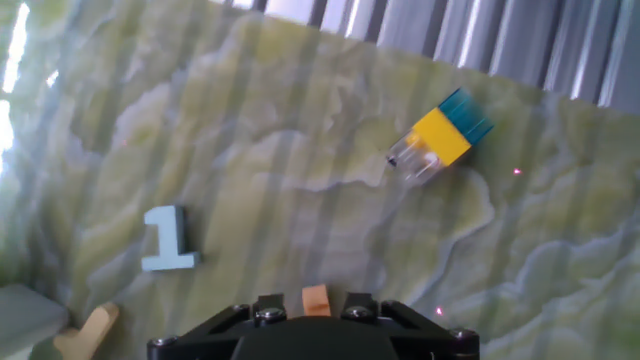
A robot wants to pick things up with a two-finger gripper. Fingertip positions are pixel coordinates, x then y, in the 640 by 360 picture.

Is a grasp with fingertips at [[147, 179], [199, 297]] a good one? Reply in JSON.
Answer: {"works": true}

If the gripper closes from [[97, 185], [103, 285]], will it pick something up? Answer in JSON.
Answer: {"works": false, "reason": "misses"}

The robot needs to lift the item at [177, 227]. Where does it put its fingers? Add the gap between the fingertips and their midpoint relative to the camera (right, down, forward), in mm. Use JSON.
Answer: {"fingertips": [[159, 190], [187, 285]], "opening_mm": 66, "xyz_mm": [-99, 41, 301]}

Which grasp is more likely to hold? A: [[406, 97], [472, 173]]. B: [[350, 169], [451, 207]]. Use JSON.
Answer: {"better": "A", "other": "slips"}

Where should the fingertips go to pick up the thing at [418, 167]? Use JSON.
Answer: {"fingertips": [[404, 110], [457, 173]]}

